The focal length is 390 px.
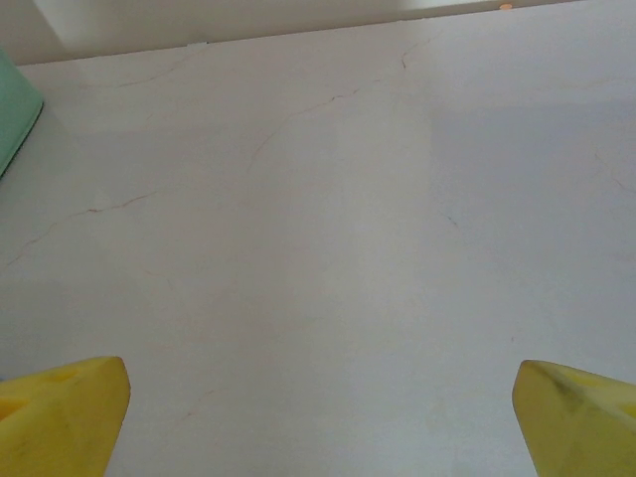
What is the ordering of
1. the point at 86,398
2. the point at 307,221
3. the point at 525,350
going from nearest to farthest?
the point at 86,398, the point at 525,350, the point at 307,221

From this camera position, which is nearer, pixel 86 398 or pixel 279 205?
pixel 86 398

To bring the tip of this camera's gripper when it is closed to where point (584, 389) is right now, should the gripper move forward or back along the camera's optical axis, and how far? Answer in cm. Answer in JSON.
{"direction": "back", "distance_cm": 1.9}

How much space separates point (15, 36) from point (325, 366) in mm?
546

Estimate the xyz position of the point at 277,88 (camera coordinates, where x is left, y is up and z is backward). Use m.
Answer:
(0.030, 0.121, -0.319)

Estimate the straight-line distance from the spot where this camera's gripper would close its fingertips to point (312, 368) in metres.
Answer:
0.077

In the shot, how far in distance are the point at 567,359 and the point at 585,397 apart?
97 millimetres

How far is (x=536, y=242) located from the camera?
7.39 inches

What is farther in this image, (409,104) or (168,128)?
(168,128)

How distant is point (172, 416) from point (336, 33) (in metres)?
0.345

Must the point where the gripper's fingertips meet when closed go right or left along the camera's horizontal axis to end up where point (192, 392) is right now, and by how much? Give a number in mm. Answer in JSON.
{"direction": "left", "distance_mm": 55}

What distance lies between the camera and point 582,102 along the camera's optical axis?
24.7cm

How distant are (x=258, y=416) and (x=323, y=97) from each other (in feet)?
0.757

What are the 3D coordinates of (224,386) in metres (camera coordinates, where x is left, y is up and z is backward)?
(0.039, -0.065, -0.169)

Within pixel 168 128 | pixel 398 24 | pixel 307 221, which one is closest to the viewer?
pixel 307 221

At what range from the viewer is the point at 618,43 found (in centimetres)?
28.1

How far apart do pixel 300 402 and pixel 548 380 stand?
0.102 meters

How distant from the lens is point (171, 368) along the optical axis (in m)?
0.178

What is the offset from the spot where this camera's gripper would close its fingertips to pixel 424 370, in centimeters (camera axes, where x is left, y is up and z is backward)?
(-4.3, -2.1, -6.5)

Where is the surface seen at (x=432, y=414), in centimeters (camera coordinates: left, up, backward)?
(-4.5, -6.8, -14.8)

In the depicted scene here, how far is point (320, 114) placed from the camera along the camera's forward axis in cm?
28.5

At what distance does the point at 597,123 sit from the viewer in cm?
23.2

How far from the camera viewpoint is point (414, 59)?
31.3cm

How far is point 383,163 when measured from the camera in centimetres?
24.1

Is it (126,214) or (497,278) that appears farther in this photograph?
(126,214)

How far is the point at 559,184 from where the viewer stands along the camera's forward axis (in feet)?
0.682

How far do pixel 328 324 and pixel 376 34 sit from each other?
0.287 metres
